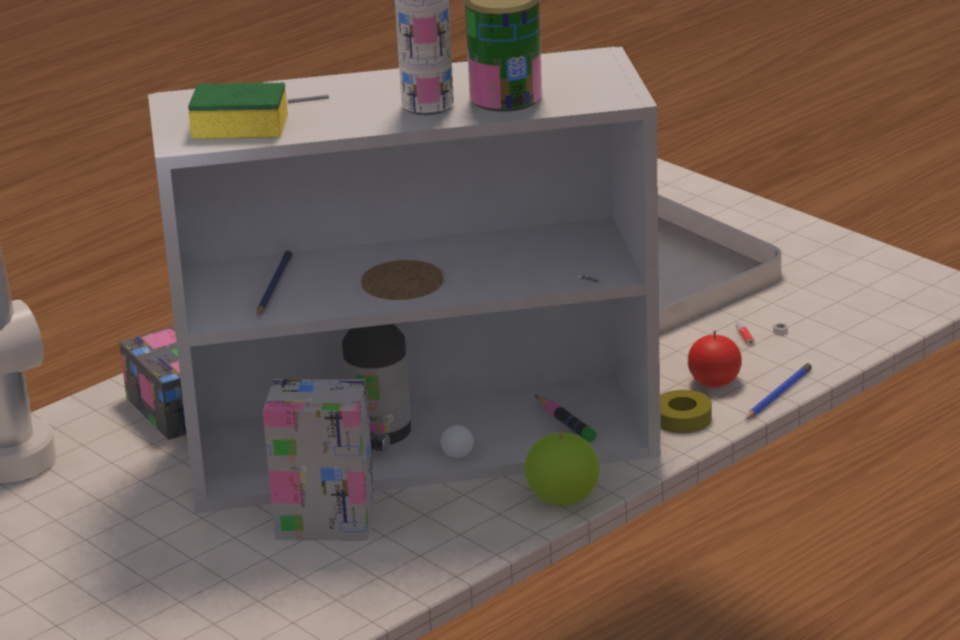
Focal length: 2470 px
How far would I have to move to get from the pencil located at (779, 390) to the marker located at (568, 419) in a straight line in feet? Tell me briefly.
roughly 0.8ft
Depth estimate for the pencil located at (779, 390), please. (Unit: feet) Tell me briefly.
Looks like 9.1ft.
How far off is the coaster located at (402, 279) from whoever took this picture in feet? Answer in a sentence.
I'd estimate 8.5ft.
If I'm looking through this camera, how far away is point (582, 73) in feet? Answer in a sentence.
That's 8.4ft.
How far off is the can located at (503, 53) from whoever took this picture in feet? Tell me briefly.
About 8.0ft.
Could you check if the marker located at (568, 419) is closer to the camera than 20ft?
Yes
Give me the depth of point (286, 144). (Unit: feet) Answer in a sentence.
The camera is 8.0ft from point (286, 144).
